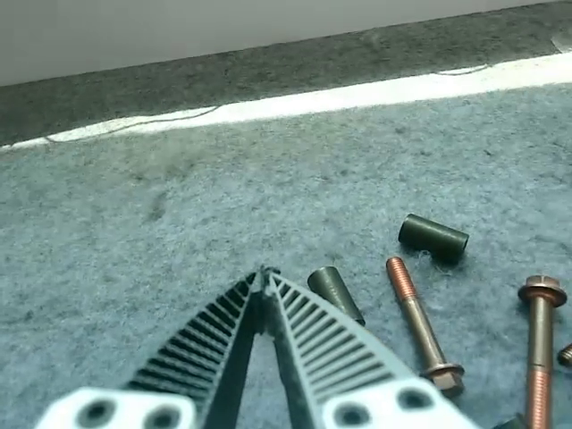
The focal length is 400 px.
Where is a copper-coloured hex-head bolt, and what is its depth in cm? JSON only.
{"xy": [445, 374], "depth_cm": 17.4}
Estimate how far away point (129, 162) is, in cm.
31.9
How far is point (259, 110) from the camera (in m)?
0.348
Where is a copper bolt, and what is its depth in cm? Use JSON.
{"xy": [565, 355], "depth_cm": 18.1}
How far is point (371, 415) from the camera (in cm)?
7.0
